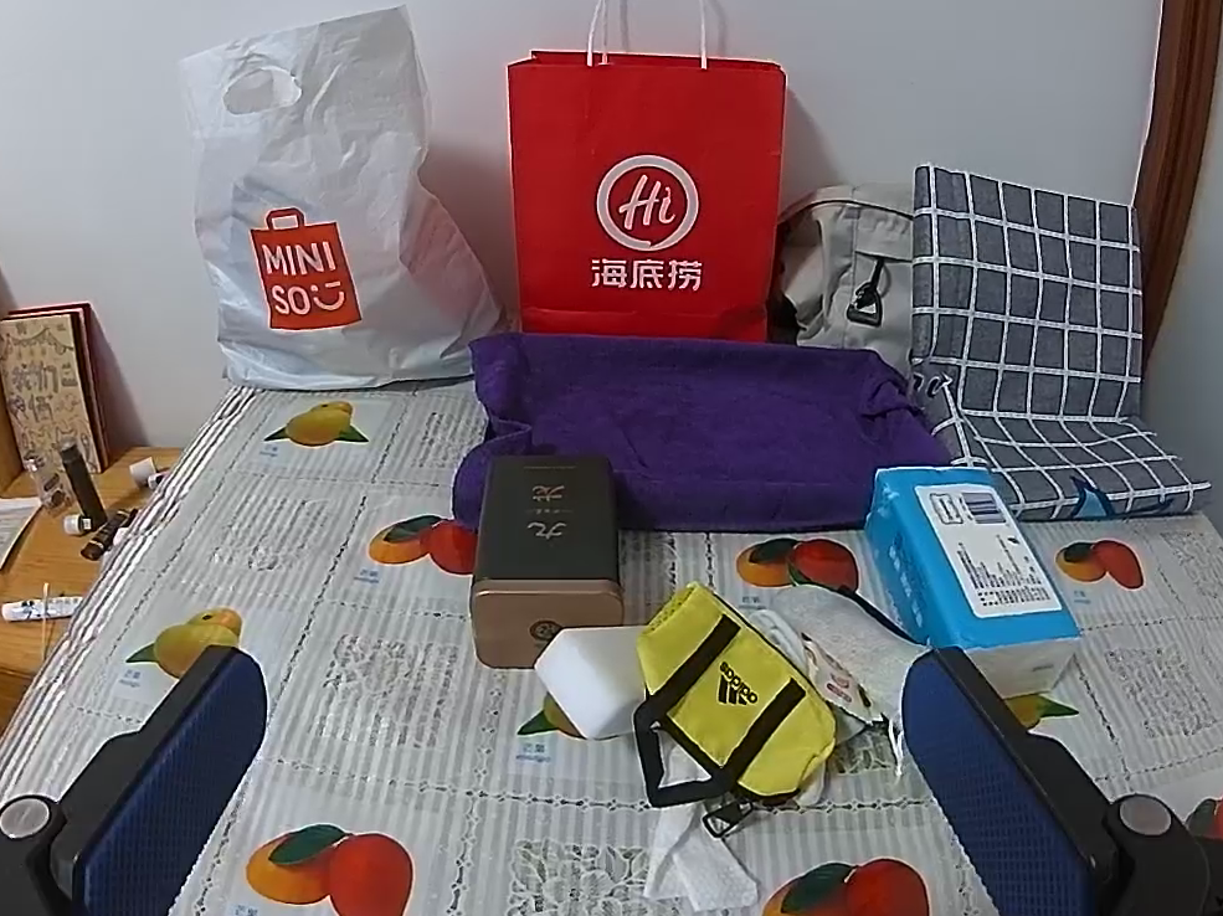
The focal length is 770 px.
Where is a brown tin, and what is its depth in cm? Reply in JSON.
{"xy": [548, 572], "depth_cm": 39.8}
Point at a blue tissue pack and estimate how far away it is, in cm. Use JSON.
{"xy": [971, 572], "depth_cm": 39.8}
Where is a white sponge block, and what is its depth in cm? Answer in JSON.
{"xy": [591, 677], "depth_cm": 34.1}
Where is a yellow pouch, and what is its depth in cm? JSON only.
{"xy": [729, 696], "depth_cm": 34.3}
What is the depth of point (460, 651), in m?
0.431
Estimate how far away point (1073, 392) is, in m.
0.609
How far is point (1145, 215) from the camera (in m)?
0.690
